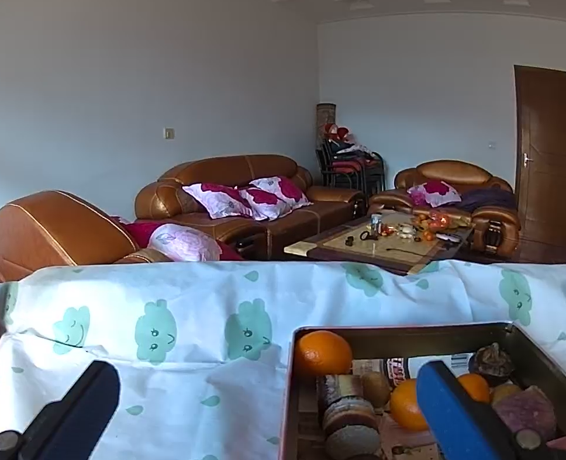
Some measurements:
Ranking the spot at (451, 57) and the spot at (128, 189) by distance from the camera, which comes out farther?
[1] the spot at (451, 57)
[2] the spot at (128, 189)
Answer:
[1]
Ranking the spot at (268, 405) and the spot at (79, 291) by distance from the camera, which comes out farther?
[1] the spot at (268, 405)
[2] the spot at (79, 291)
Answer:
[2]
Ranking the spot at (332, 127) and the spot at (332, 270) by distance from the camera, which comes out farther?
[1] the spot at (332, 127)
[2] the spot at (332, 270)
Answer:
[1]
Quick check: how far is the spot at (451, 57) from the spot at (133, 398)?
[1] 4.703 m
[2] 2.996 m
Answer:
[1]
